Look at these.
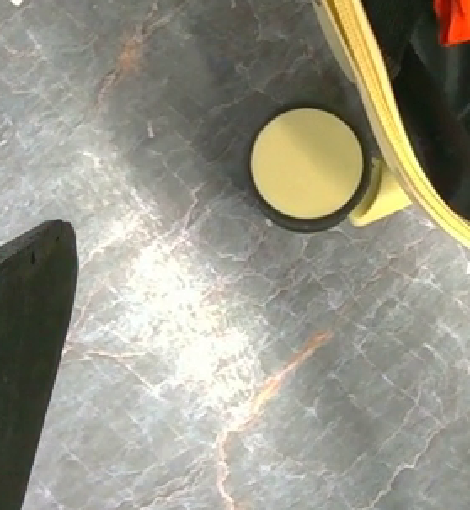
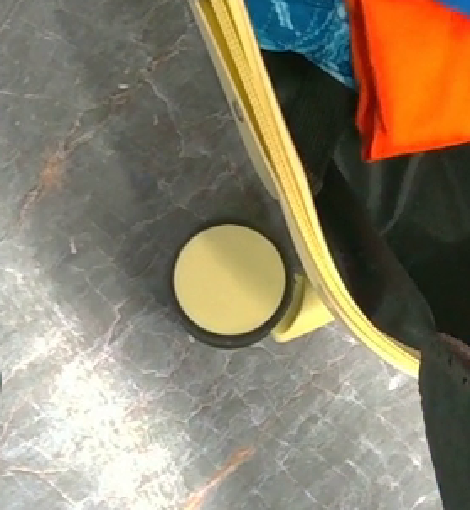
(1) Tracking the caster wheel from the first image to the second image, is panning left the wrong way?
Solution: No.
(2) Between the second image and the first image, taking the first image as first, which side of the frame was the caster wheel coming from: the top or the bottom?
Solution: The top.
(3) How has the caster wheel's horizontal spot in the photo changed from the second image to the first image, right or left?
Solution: Right.
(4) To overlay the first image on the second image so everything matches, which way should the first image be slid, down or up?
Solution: Down.
